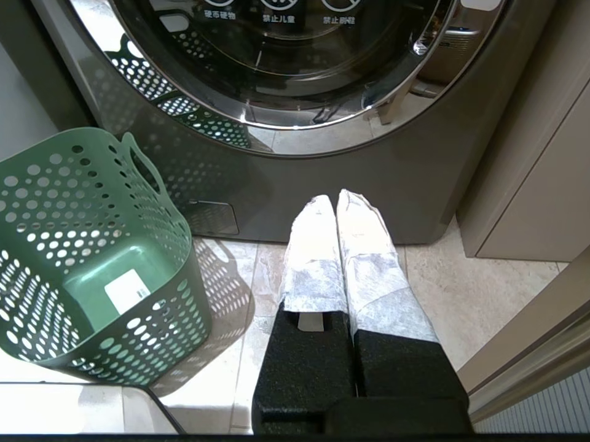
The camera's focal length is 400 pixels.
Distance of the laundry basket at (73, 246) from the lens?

~82.2 centimeters

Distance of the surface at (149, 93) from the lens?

~59.4 centimeters

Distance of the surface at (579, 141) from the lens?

~58.6 centimeters

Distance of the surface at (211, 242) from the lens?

~91.7 centimeters

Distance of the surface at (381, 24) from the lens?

~49.5 centimeters

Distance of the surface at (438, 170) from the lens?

~68.5 centimeters

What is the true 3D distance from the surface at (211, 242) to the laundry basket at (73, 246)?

~27.8 centimeters

